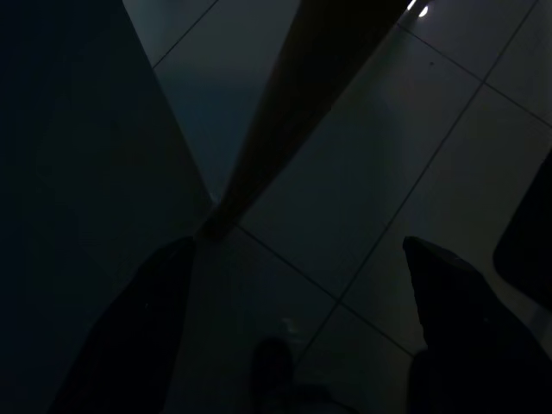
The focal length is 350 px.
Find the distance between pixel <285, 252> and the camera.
Approximately 664 mm.
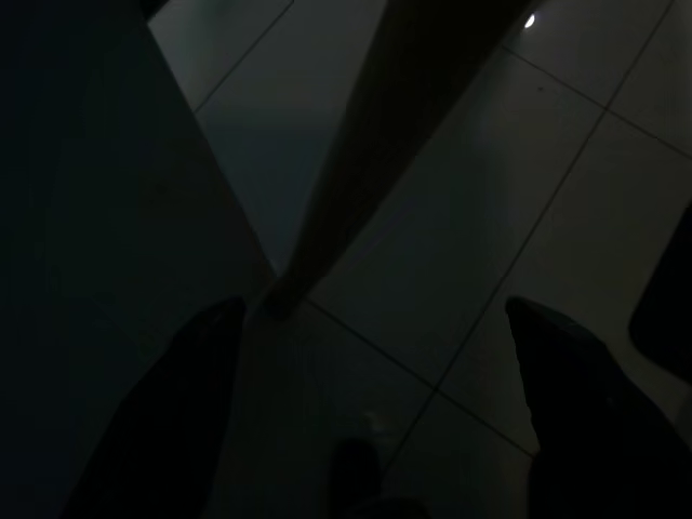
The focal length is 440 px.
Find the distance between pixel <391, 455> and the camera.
Approximately 627 mm.
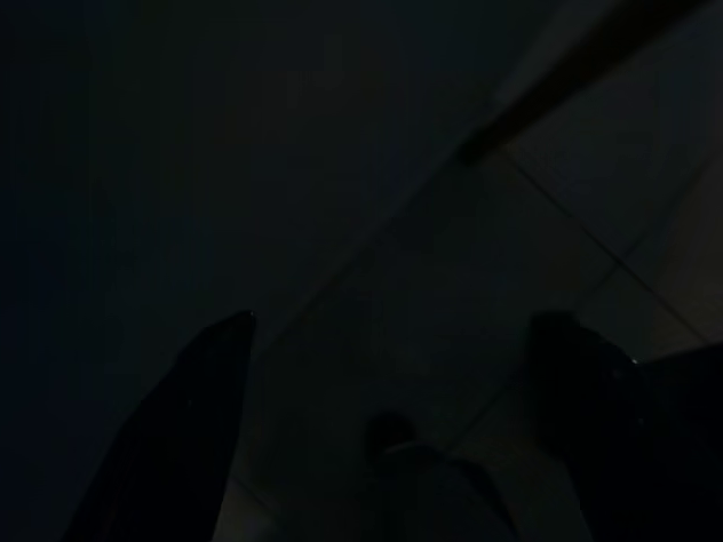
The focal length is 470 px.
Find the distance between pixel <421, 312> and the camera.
Approximately 632 mm.
